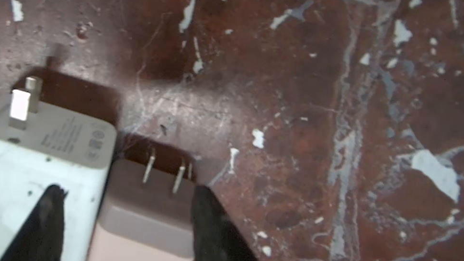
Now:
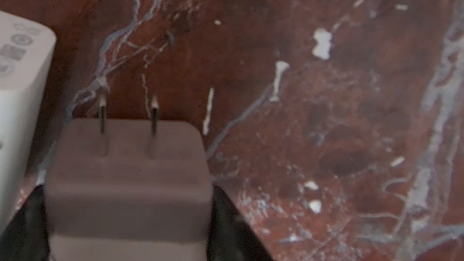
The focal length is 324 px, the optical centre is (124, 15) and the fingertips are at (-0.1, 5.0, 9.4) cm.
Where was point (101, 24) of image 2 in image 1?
[124, 119]
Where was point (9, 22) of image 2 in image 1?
[88, 122]
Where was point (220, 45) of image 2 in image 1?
[195, 135]
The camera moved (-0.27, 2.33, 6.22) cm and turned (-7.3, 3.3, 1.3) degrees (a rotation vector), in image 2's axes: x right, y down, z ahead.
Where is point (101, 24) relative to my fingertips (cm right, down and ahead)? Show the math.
Match in image 1: (124, 119)
Lens distortion: small, but non-square pixels can throw off triangulation
Estimated depth ~ 9.0 cm
Right of the camera = (x - centre x) * depth / focal length = (101 - 124) * 9.0 / 324 = -0.6 cm
Down from the camera = (y - centre y) * depth / focal length = (24 - 15) * 9.0 / 324 = 0.2 cm
Offset = (right, down, depth) - fingertips = (-0.6, 0.2, 9.0) - (-0.1, 5.0, 9.4) = (-0.5, -4.8, -0.4) cm
Would closing now pinch that exact spot? no
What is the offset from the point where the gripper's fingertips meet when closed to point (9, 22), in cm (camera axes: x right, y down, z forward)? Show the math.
Match in image 1: (88, 122)
Lens distortion: small, but non-square pixels can throw off triangulation
Estimated depth ~ 8.1 cm
Right of the camera = (x - centre x) * depth / focal length = (9 - 124) * 8.1 / 324 = -2.9 cm
Down from the camera = (y - centre y) * depth / focal length = (22 - 15) * 8.1 / 324 = 0.2 cm
Offset = (right, down, depth) - fingertips = (-2.9, 0.2, 8.1) - (-0.1, 5.0, 9.4) = (-2.8, -4.8, -1.3) cm
Would closing now pinch that exact spot? no
